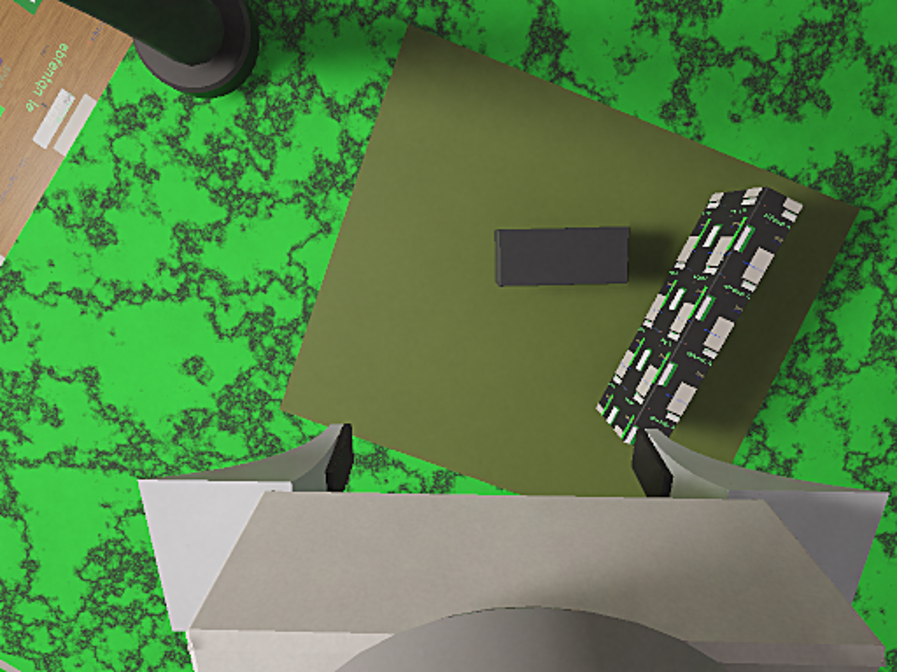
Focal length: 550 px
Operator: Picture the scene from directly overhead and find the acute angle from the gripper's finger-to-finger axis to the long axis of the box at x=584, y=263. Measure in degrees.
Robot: 2°
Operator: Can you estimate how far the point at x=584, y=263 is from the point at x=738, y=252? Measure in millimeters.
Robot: 105 mm
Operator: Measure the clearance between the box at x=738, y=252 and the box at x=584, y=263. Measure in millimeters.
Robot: 40 mm
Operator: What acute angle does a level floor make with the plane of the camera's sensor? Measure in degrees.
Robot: 11°
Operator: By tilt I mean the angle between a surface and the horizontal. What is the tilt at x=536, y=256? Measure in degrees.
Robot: 0°
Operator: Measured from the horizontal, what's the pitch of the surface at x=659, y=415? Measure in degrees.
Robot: 0°
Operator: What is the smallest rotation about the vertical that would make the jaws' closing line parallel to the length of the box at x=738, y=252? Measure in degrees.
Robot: 65°
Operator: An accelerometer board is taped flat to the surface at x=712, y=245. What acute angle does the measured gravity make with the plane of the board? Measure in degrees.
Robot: 0°
